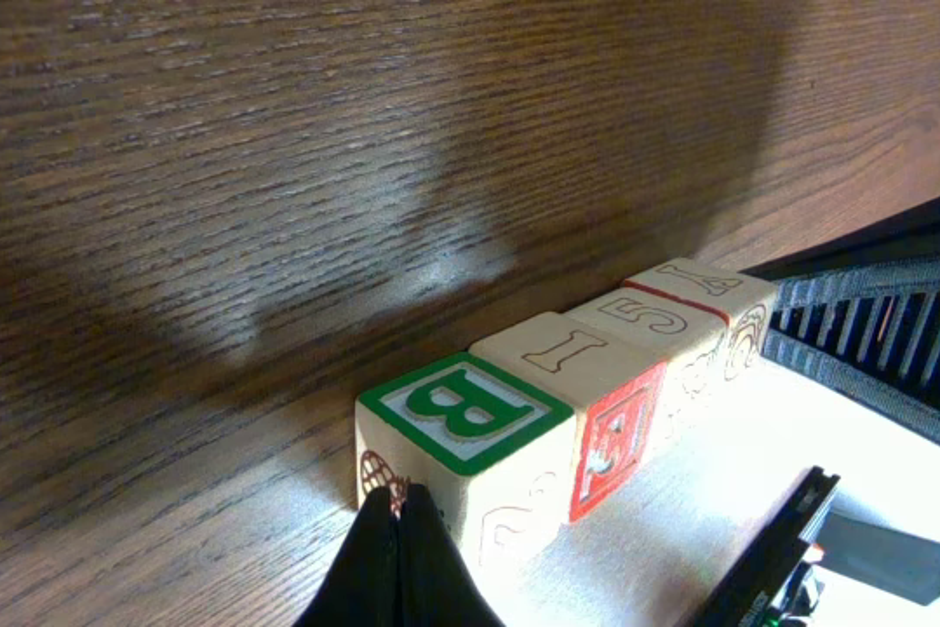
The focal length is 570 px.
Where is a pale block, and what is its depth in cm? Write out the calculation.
Position in the image: (733, 295)
Edges: (671, 259), (762, 343)
Apparent size = √((762 - 671)² + (343 - 259)²) = 124 px
Real size ≈ 3.3 cm
Depth = focal length · real size / apparent size = 570 · 3.3 / 124 = 15.2 cm
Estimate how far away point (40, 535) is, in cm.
7.7
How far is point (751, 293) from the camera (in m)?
0.147
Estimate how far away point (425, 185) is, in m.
0.100
